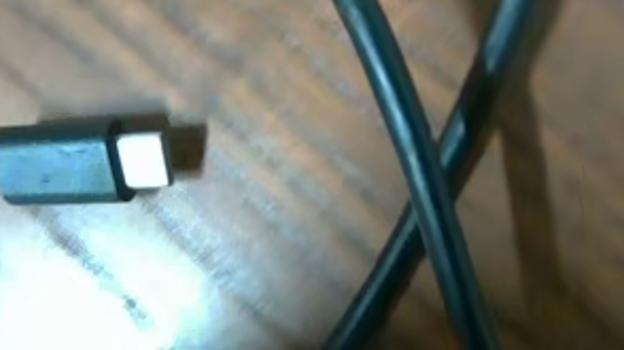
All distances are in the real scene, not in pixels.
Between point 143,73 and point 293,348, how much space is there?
0.158ft

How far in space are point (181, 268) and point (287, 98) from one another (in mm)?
31

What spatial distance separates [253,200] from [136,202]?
0.062 ft

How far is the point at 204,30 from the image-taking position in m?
0.107

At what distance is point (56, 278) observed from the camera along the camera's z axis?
111 millimetres

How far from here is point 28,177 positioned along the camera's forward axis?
0.106m

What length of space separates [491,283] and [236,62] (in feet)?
0.163

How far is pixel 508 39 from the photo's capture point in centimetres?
9.7

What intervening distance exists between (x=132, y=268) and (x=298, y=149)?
32 millimetres

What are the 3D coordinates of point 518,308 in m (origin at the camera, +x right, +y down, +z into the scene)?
(0.030, 0.019, 0.096)

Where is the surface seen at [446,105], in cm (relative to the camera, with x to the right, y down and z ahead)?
(1.9, -1.0, 10.0)

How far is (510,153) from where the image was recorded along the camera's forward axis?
97mm

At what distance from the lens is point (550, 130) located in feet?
0.317

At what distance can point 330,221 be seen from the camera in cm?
10.2

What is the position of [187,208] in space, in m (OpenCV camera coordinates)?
(-0.019, 0.005, 0.107)

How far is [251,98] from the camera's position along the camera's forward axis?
0.105 m

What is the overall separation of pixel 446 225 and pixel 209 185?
0.122 ft

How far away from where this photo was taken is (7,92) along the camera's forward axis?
0.114m
